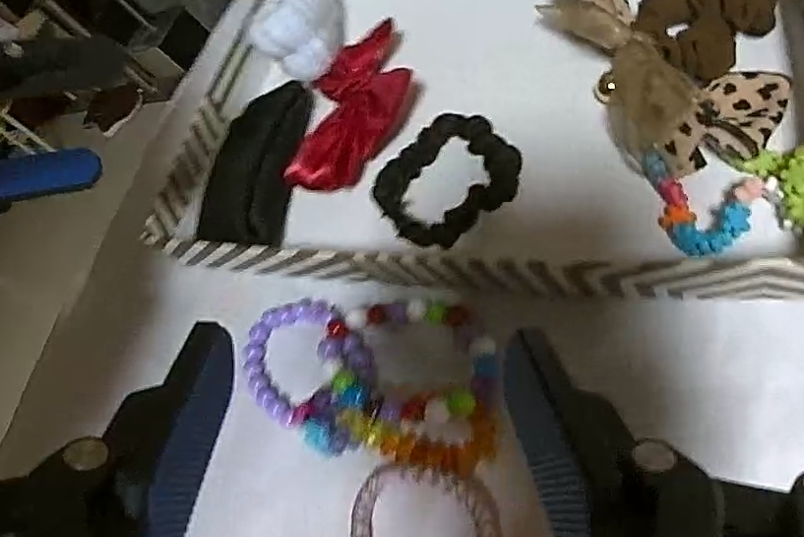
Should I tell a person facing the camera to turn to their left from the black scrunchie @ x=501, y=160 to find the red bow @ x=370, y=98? no
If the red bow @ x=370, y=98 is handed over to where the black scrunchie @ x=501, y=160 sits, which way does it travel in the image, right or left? right
